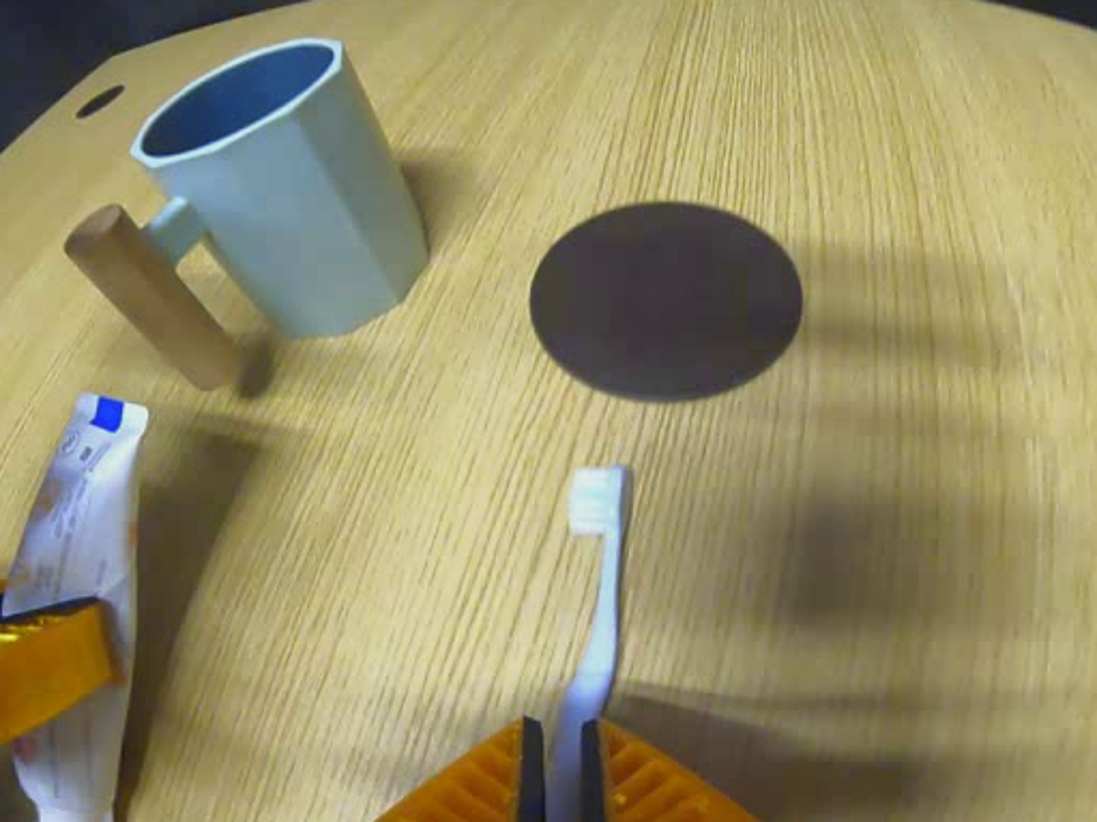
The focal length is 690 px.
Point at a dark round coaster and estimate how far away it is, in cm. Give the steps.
Position in the image: (670, 282)
Edge pixels: (531, 301), (801, 301)
Size in the image = 801 - 531 = 270 px
True size ≈ 8.6 cm
Distance from the camera = focal length * true size / size in the image = 690 * 8.6 / 270 = 22.0 cm
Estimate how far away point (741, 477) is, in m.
0.18
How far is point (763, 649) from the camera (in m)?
0.15
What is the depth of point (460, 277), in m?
0.23
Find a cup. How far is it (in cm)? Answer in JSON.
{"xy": [258, 147], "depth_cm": 16.0}
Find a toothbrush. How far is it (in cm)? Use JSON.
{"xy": [602, 479], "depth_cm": 18.3}
